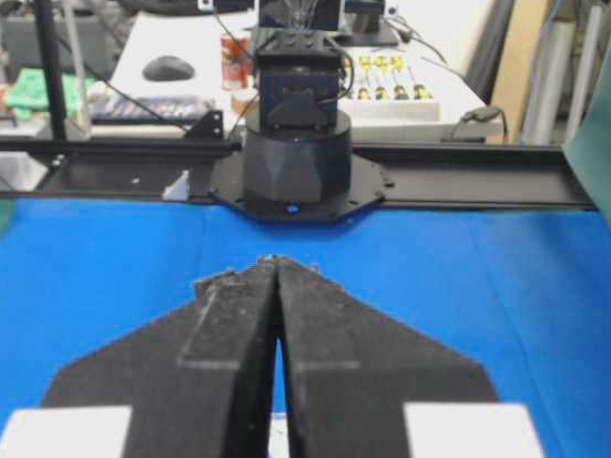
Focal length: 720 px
[INFO] depth reading for the computer mouse near <170, 68> (mm): 1284
[INFO] shallower of the point at <235, 80> and the point at <562, 326>: point at <562, 326>
[INFO] the point at <562, 326> to the computer mouse near <170, 68> straight line (mm): 891
[INFO] estimated depth of the point at <547, 344> (mm): 593
[INFO] depth to the point at <451, 204> (mm): 809
[INFO] camera depth of the point at <517, 418> (mm): 80
[INFO] more distant of the point at <244, 193> / the point at <569, 349>: point at <244, 193>
